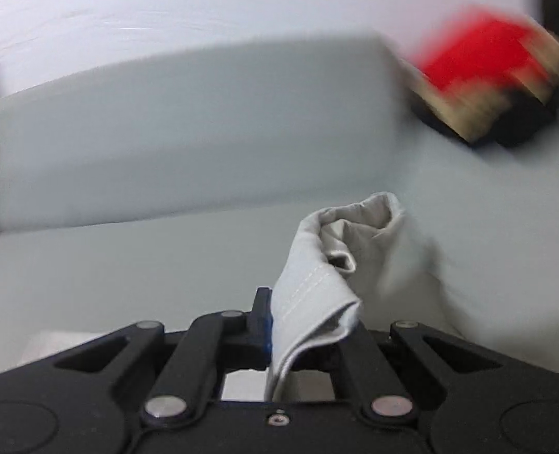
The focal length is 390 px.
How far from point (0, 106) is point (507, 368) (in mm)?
820

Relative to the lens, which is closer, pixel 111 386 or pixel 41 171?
pixel 111 386

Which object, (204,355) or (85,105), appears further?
(85,105)

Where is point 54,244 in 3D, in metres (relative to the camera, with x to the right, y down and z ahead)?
(-0.347, 0.032, 0.522)

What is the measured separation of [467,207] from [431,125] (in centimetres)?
21.5

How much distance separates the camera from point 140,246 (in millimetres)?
487

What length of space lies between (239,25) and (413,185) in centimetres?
40.1

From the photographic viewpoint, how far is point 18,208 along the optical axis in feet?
1.947

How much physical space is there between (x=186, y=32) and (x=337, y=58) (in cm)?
28.4

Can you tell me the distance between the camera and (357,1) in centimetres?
57.6

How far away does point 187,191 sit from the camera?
1.860ft

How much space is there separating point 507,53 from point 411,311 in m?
0.373

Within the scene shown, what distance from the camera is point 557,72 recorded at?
384 millimetres

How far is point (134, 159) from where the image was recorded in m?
0.564

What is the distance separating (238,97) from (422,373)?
52.6 centimetres

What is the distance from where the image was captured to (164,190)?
56.9cm

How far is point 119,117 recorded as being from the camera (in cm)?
55.7

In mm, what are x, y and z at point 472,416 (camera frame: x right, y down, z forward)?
(31, 32, 52)

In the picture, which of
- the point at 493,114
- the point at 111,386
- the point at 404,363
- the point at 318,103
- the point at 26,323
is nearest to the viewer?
the point at 111,386

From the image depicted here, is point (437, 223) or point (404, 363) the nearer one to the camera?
point (404, 363)

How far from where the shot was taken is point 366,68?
1.731 ft

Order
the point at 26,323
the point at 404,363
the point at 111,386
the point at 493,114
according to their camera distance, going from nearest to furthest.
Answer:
the point at 111,386
the point at 404,363
the point at 26,323
the point at 493,114

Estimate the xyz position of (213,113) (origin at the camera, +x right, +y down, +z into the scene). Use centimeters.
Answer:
(-9.7, -16.7, 54.7)
